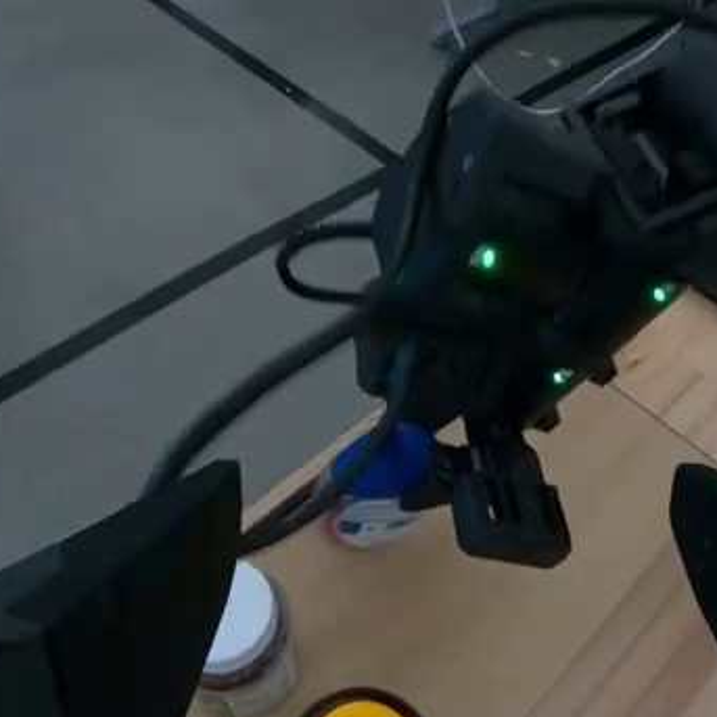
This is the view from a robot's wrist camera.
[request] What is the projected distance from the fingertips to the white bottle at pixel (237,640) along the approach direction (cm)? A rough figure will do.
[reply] 15 centimetres
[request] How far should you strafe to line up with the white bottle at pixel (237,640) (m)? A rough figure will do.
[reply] Left by 0.09 metres
